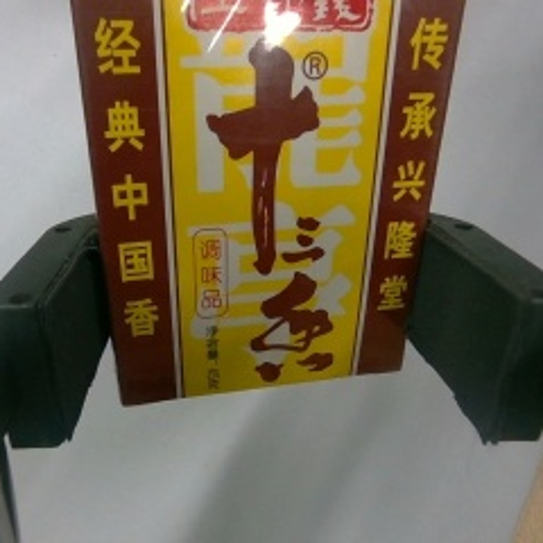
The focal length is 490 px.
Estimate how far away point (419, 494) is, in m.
0.148
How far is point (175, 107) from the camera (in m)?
0.075
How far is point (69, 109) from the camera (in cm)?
22.2
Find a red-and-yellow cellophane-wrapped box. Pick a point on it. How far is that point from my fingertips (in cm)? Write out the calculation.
Where the fingertips would meet: pixel (250, 250), depth ≈ 10.8 cm
Red-and-yellow cellophane-wrapped box: pixel (265, 105), depth ≈ 7.7 cm
Ahead = object depth - fingertip depth = 7.7 - 10.8 = -3.1 cm
Right of the fingertips ≈ 0.1 cm
Down from the fingertips ≈ -2.2 cm
Distance = sqrt(ahead^2 + right^2 + down^2) = sqrt((-3.1)^2 + 0.1^2 + (-2.2)^2) = 3.8 cm
